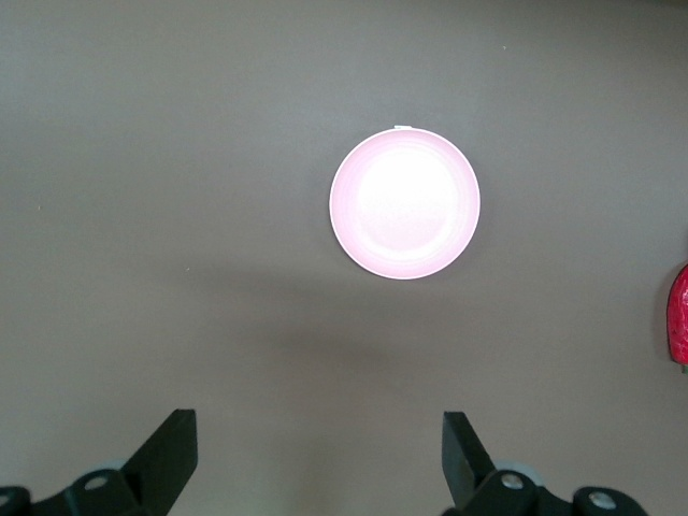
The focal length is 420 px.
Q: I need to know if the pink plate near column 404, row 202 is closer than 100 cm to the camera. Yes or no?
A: yes
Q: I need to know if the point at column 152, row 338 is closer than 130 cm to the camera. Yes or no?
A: yes
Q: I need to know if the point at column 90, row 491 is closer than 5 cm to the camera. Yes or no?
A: no
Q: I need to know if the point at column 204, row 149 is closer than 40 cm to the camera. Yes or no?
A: no
